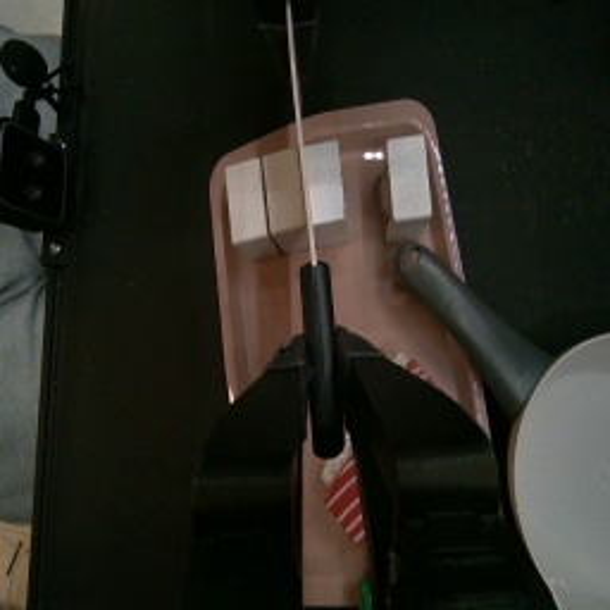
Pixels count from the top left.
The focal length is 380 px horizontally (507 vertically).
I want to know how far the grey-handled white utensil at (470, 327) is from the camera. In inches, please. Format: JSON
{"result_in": 7.7}
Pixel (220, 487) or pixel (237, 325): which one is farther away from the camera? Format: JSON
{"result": "pixel (237, 325)"}
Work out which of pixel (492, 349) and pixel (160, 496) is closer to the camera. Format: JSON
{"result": "pixel (492, 349)"}
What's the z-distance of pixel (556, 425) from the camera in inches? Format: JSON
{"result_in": 7.8}
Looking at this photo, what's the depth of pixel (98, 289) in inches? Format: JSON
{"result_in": 10.5}
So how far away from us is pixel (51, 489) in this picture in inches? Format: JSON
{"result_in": 10.0}
